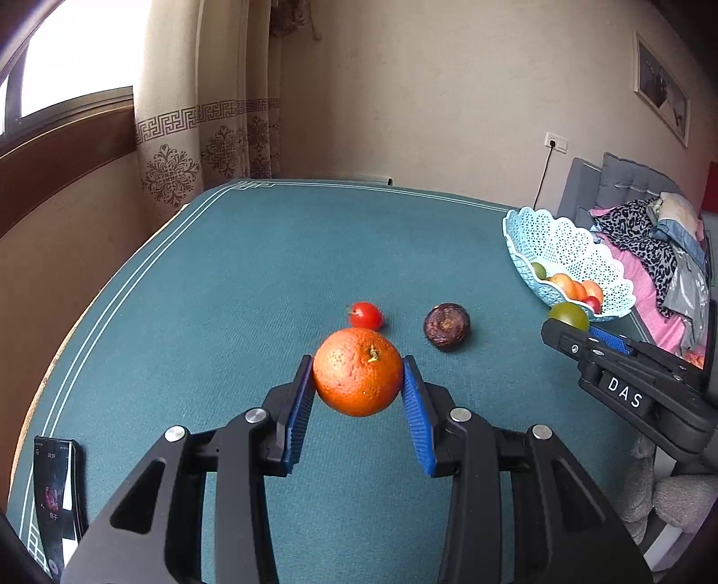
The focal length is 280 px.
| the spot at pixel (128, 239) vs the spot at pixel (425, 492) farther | The spot at pixel (128, 239) |
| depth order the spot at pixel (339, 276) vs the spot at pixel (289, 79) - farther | The spot at pixel (289, 79) |
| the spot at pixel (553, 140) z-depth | 112.2 centimeters |
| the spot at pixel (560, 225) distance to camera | 34.2 centimeters |
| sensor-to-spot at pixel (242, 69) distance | 63.2 centimeters |
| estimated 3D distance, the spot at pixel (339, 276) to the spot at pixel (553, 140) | 169.8 centimeters |
